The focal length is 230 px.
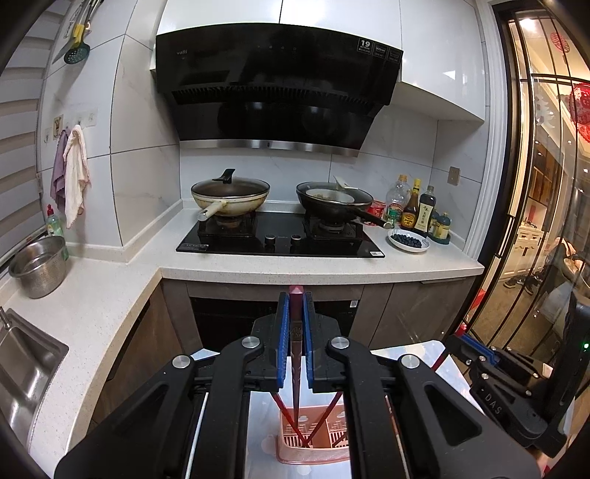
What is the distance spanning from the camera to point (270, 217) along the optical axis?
1.07 m

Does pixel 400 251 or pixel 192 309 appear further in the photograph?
pixel 400 251

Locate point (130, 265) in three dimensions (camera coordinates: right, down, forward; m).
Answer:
(-0.537, 0.086, 0.594)

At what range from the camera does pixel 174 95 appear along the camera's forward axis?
0.67m

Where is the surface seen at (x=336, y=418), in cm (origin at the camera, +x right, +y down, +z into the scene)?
(6.2, 26.9, 25.7)

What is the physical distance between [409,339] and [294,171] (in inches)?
40.41

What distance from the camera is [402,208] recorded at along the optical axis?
112.0 centimetres

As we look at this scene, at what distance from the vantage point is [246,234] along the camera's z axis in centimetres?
86.2

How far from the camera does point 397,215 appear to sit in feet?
3.67

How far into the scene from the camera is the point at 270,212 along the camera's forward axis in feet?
3.77

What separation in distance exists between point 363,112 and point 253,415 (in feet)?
3.55

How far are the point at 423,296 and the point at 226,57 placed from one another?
3.838 ft

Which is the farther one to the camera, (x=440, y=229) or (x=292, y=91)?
(x=440, y=229)

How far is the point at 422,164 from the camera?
1.17m

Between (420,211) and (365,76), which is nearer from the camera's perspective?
(365,76)

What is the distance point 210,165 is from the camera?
42.02 inches

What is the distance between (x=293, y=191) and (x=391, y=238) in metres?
0.55

